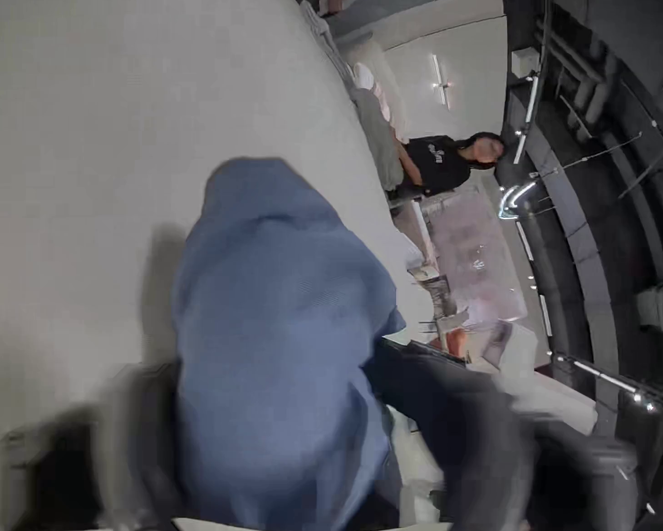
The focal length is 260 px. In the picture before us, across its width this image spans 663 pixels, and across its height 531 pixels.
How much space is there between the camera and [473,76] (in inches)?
107.89

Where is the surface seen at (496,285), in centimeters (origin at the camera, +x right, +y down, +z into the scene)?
(413.7, 57.2, 566.1)

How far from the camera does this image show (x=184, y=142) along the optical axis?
110 mm

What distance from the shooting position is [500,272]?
5.600 m

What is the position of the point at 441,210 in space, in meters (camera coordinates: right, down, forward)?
(3.157, -1.532, 6.824)

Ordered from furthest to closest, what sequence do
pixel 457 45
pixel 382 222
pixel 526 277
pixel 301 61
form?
pixel 526 277
pixel 457 45
pixel 382 222
pixel 301 61

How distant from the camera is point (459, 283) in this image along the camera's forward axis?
253.32 inches

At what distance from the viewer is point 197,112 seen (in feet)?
0.401

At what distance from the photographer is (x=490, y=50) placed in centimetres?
225.5

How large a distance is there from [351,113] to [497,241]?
6.444m

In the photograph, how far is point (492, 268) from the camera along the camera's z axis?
5764 mm

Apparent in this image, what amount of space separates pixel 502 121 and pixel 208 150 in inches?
221.83

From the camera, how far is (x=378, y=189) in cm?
69.3

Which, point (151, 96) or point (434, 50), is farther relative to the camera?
point (434, 50)

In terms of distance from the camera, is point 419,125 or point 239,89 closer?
point 239,89

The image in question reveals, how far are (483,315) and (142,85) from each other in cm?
715.9

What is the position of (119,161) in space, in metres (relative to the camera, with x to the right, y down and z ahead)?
(-0.086, -0.041, 0.075)

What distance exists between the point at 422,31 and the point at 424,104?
1265 millimetres

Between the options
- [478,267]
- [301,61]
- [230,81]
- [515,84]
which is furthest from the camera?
[478,267]

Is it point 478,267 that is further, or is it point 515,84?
point 478,267

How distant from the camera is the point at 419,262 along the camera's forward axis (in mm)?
3015

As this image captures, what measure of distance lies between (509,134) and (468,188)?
2159 millimetres

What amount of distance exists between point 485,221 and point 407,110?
4016 mm
